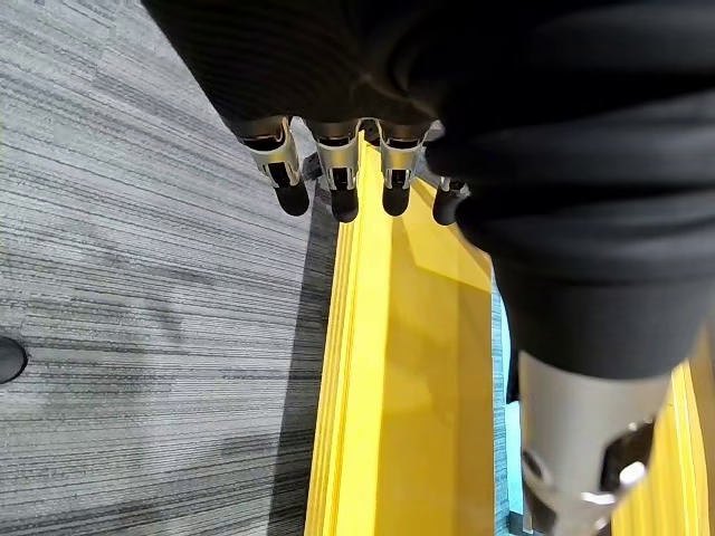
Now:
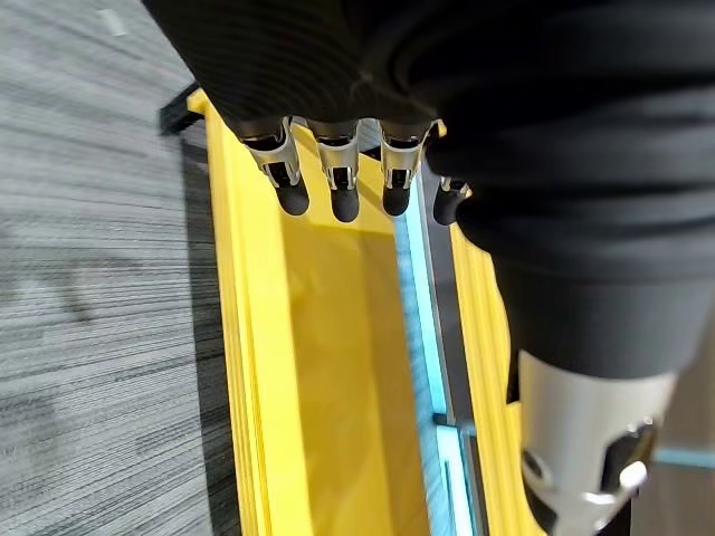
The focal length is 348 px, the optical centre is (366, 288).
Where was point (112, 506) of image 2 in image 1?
[188, 500]
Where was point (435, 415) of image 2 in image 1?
[511, 515]
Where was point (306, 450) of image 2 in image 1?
[382, 495]
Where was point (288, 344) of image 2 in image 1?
[383, 375]
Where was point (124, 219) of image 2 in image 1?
[262, 240]
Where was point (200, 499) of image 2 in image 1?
[262, 523]
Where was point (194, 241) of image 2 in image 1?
[310, 269]
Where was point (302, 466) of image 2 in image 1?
[375, 511]
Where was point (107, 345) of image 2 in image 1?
[225, 344]
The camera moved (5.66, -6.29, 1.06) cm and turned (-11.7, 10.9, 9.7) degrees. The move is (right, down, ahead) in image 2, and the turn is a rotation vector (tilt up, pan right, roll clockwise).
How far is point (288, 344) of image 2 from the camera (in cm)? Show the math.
Match in image 1: (383, 375)
Lens distortion: small
With the camera's turn undone = (383, 375) rotated by (11.7, -10.9, -9.7) degrees = (325, 304)
Disparity in y = 304 - 344 = -40 px
Pixels from centre = 304 - 288 = 16 px
Depth = (focal length · move down - pixels from centre · move ahead) / disparity = (348 · (-6.29) - 16 · 1.06) / (-40) = (-2188.92 - 16.96) / (-40) = -2205.88 / (-40) = 55.1 cm
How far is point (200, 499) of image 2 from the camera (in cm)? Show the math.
Match in image 1: (262, 523)
Lens distortion: small
With the camera's turn undone = (262, 523) rotated by (11.7, -10.9, -9.7) degrees = (236, 460)
Disparity in y = 460 - 499 = -39 px
Pixels from centre = 460 - 288 = 172 px
Depth = (focal length · move down - pixels from centre · move ahead) / disparity = (348 · (-6.29) - 172 · 1.06) / (-39) = (-2188.92 - 182.32) / (-39) = -2371.24 / (-39) = 60.8 cm
